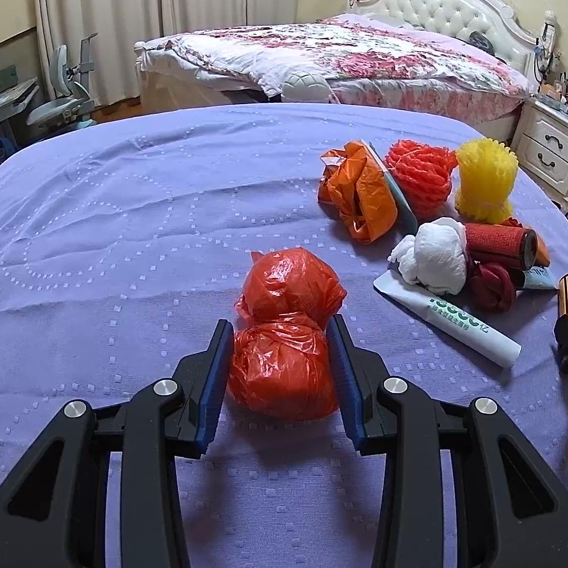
Before I pick it up, is the orange bag @ (352, 184) wider than 9 centimeters? True or false?
Answer:
False
So how far away from us is the orange bag @ (352, 184) in this picture (cm)?
Answer:
18.6 centimeters, roughly.
Camera-wise, the knotted red plastic bag @ (279, 369) or the purple cloth @ (96, 261), which is closer?
Answer:
It's the knotted red plastic bag.
